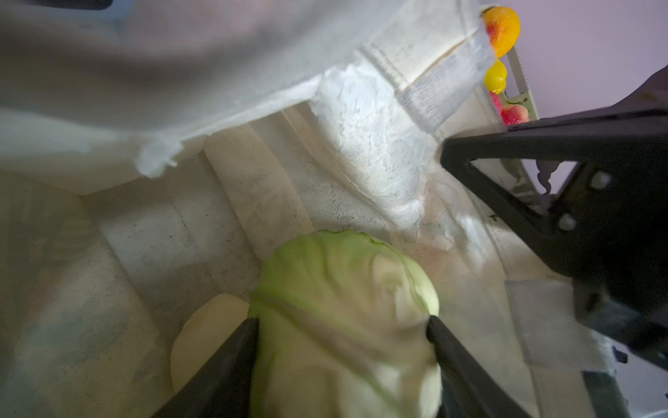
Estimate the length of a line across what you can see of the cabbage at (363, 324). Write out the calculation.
Actual size ~ 5.9 cm
Edge pixels: (259, 324), (427, 324)
Size in pixels = 427 - 259 = 168 px
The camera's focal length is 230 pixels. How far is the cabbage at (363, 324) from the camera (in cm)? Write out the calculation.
Distance from the camera = focal length * actual size / size in pixels = 230 * 5.9 / 168 = 8.1 cm
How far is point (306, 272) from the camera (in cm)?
9.0
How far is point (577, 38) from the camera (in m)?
0.439
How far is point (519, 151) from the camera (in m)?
0.108
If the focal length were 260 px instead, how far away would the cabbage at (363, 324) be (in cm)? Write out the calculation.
Distance from the camera = focal length * actual size / size in pixels = 260 * 5.9 / 168 = 9.1 cm
